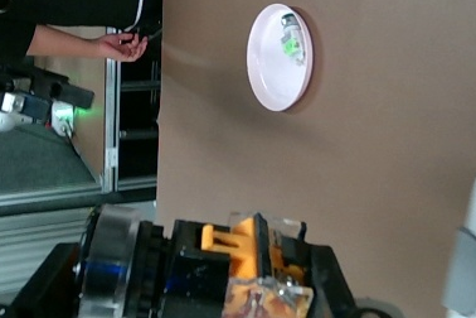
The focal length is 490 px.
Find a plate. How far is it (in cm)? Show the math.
Pixel: (278, 78)
Edge pixels: (280, 4), (280, 110)
Apparent span = 110 − 4 = 106 px
True span ≈ 18.0 cm
Distance = focal length × true span / apparent span = 490 × 18.0 / 106 = 83.2 cm
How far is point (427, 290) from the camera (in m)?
0.585
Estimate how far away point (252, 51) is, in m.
0.901
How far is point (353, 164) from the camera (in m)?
0.696
